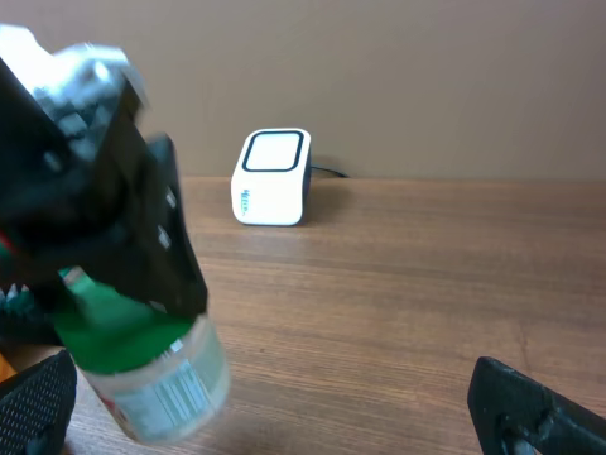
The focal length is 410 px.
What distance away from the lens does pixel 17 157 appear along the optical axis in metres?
0.104

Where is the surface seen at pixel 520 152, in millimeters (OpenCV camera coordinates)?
(292, -101, 572)

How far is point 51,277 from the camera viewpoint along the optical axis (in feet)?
0.364

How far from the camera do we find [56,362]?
85 millimetres

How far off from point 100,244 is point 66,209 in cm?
1.3

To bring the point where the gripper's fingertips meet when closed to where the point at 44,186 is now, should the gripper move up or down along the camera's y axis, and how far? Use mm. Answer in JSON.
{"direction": "up", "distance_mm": 45}

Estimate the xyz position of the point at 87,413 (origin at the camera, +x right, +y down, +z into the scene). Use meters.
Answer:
(-0.157, 0.136, 0.286)

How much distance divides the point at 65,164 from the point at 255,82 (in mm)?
527

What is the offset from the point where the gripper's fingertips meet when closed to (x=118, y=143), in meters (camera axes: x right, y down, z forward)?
(-0.047, -0.059, 0.021)

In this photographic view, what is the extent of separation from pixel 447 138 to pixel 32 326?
54.7 centimetres

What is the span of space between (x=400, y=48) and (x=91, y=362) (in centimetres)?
51.7

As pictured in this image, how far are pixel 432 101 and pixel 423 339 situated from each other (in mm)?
348

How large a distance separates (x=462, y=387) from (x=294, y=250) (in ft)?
0.748

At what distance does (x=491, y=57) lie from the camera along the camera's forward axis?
0.521 metres

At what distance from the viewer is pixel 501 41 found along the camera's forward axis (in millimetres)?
509

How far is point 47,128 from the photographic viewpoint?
113 mm

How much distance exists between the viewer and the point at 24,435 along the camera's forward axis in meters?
0.074

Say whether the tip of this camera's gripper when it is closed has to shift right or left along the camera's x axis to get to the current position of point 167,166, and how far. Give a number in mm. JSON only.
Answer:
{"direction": "left", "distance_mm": 42}

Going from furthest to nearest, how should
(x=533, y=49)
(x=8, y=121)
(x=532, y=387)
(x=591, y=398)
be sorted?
(x=533, y=49), (x=591, y=398), (x=8, y=121), (x=532, y=387)

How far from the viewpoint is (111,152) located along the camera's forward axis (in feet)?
0.360

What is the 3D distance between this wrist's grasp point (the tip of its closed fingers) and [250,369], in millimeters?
239

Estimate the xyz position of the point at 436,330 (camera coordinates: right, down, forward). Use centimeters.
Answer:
(10.9, 8.5, 34.7)

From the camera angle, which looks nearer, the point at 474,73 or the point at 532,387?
the point at 532,387

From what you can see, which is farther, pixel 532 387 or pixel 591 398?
pixel 591 398

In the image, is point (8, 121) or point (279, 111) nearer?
point (8, 121)

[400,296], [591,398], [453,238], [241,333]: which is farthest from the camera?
[453,238]

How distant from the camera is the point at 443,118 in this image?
568 mm
